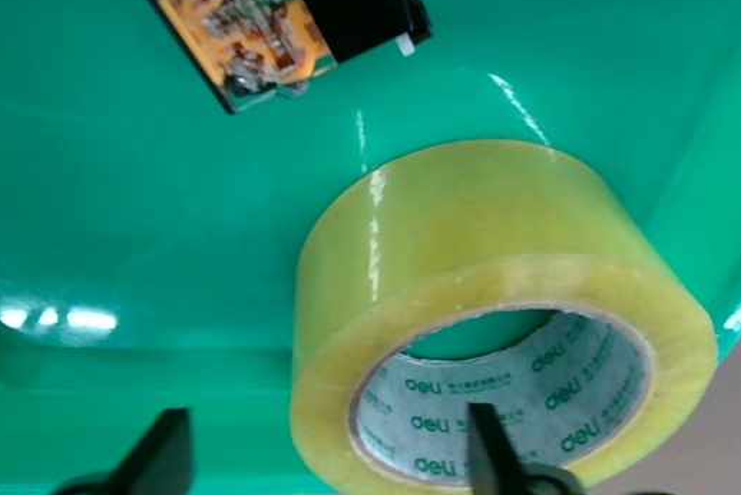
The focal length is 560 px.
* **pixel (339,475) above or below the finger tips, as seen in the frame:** below
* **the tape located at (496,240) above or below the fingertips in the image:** above
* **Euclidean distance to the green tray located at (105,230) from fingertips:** 8.6cm
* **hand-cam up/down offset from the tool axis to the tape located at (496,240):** 6.0cm up
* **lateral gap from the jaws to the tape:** 3.9cm right
